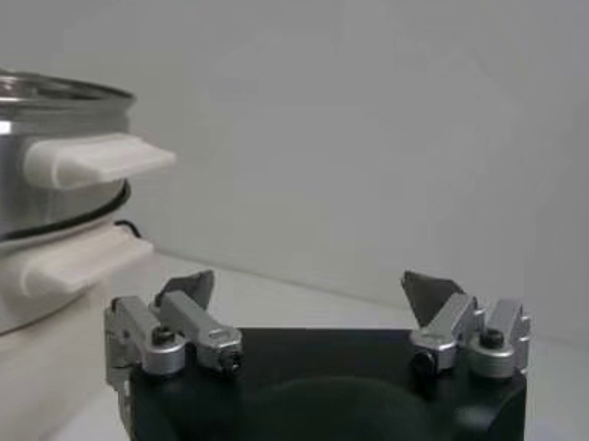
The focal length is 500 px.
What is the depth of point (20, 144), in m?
0.25
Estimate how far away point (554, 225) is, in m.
0.53
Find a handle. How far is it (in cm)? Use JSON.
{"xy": [88, 161], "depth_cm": 25.3}
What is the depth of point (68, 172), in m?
0.25
